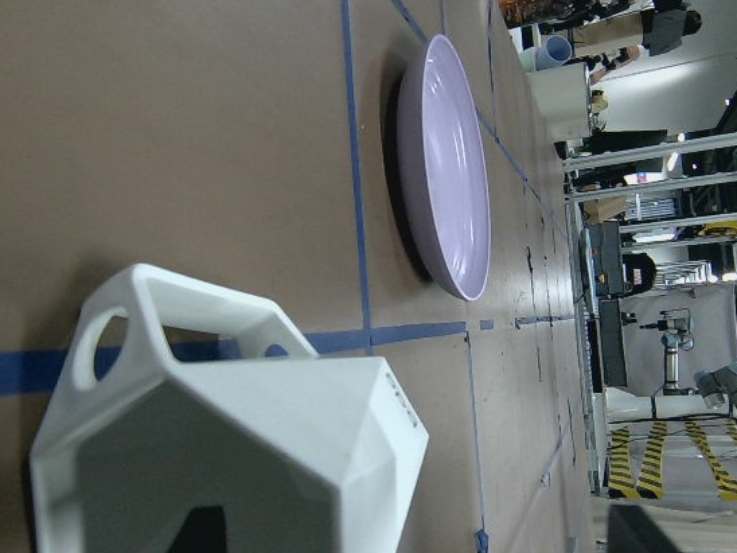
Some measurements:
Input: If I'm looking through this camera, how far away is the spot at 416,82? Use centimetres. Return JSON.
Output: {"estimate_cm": 40.1}
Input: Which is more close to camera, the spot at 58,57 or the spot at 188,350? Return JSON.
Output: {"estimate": "spot at 58,57"}
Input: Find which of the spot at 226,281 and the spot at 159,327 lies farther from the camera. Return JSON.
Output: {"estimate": "spot at 226,281"}
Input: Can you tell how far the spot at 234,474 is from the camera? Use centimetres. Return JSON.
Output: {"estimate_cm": 13.7}
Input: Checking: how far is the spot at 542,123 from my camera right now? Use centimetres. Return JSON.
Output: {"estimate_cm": 149.0}
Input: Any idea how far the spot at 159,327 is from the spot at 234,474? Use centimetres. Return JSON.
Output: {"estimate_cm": 3.9}
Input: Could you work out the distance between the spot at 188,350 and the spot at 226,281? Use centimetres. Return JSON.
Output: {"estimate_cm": 3.4}
